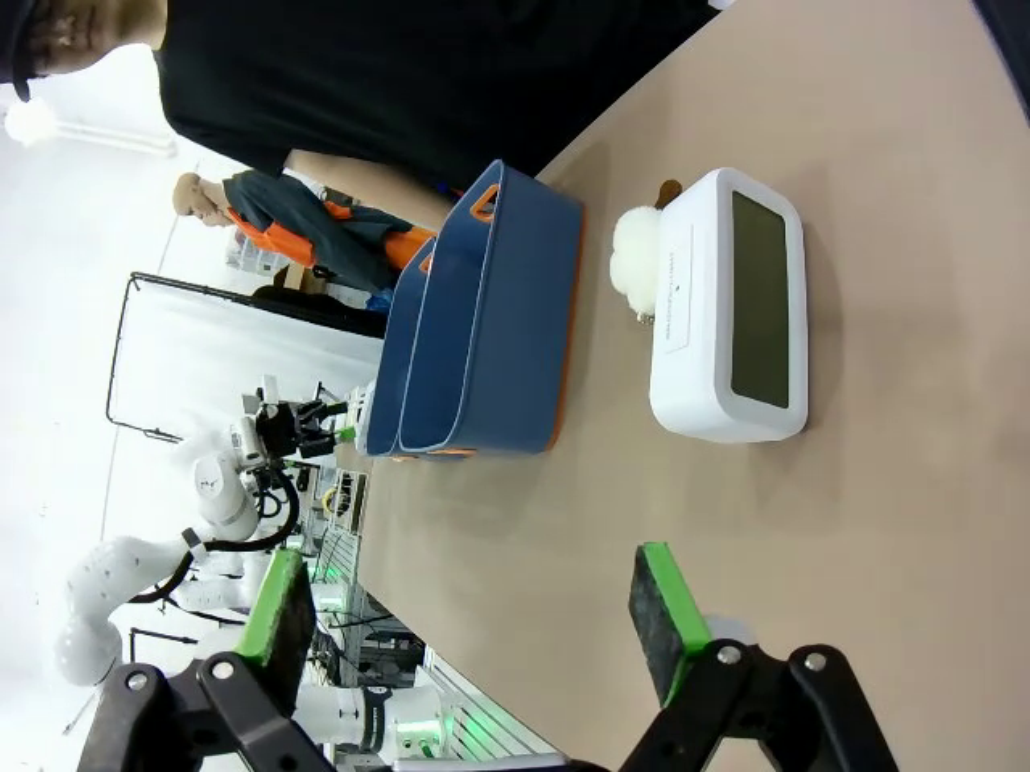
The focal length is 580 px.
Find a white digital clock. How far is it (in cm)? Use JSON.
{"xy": [731, 317], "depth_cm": 25.3}
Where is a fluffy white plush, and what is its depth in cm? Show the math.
Pixel: (634, 242)
Endpoints: (634, 209), (634, 311)
Apparent size = 311 - 209 = 102 px
True size ~ 7.3 cm
Depth = focal length * true size / apparent size = 580 * 7.3 / 102 = 41.5 cm
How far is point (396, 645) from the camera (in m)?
2.221
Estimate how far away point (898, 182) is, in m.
0.238
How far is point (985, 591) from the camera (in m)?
0.167
